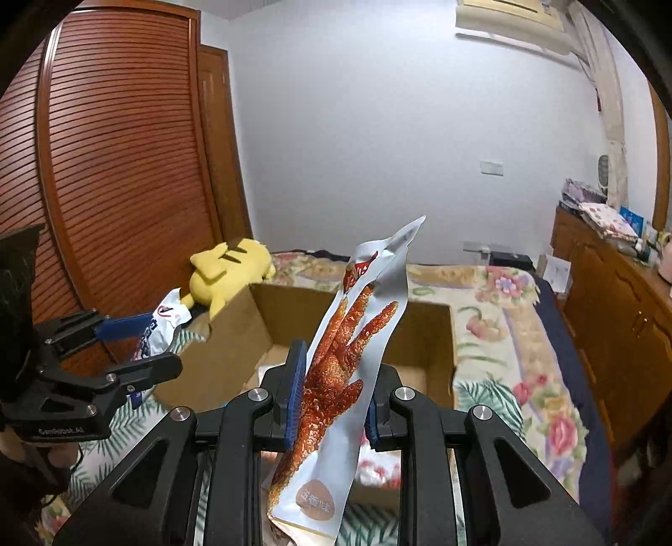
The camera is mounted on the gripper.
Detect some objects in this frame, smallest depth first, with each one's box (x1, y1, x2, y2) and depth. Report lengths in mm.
cardboard box: [154, 284, 456, 412], 413 mm
yellow plush toy: [181, 239, 275, 320], 943 mm

